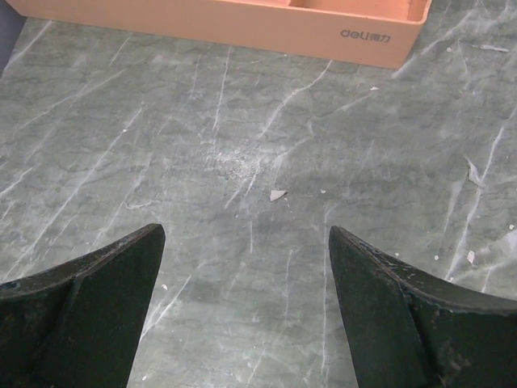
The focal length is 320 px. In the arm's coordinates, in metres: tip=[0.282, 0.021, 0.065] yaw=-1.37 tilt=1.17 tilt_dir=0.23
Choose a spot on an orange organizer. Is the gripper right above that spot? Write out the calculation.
Orange organizer: pixel (243, 27)
Spot straight below the gripper: (267, 250)
Gap right in the picture ≈ -0.014 m
Gap up in the picture ≈ 0.155 m
Picture right, in the arm's axes = (cos(yaw), sin(yaw)) = (cos(-1.37), sin(-1.37)) = (0.199, -0.980)
Picture up, in the arm's axes = (-sin(yaw), cos(yaw)) = (0.980, 0.199)
Move = gap right · picture right + gap up · picture up = -0.014 · (0.199, -0.980) + 0.155 · (0.980, 0.199) = (0.149, 0.045) m
Goal = tip + move = (0.282, 0.021) + (0.149, 0.045) = (0.431, 0.066) m
Distance to move = √(0.149² + 0.045²) = 0.156 m
Lined up (within 0.02 m)? 0.156 ≥ 0.02, so no
